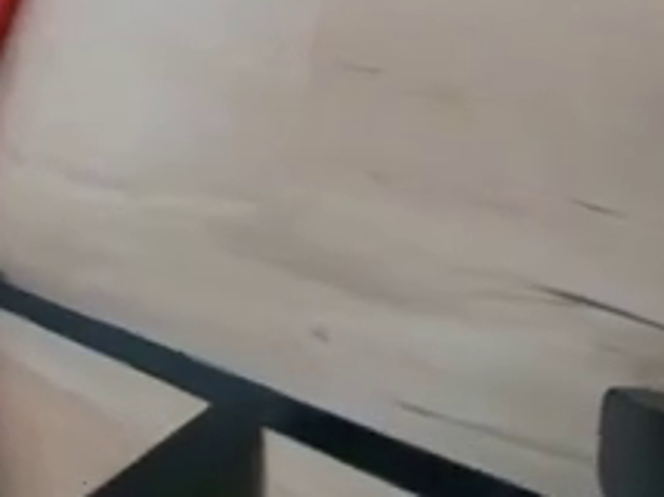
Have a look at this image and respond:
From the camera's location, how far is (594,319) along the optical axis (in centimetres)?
11.4

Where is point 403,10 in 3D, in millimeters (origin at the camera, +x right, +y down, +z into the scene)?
(9, -31, 132)

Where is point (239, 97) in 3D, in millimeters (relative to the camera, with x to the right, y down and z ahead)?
(-14, -23, 152)

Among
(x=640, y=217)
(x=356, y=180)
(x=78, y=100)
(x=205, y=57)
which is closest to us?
(x=640, y=217)

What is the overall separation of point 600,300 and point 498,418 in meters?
0.02

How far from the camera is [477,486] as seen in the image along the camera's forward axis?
12.0 cm

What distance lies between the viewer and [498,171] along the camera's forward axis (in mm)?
122

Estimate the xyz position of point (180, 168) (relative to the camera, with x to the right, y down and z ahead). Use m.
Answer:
(-0.024, -0.013, 0.161)

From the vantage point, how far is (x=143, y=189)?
16.7cm

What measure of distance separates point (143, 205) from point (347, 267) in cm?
4.5

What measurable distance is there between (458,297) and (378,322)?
0.53 inches

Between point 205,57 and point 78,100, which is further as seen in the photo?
point 78,100

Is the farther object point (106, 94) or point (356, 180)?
point (106, 94)

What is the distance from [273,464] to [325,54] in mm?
60

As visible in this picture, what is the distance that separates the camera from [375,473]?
131 mm

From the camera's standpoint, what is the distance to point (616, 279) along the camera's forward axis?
0.368 ft

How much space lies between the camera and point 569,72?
11.6cm

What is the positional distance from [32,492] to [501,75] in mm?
124

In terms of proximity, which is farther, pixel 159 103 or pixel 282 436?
pixel 159 103

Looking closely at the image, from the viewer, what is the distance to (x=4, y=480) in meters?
0.20

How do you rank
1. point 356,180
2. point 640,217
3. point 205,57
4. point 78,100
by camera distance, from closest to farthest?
point 640,217 < point 356,180 < point 205,57 < point 78,100

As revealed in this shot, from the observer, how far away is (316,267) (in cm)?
14.2
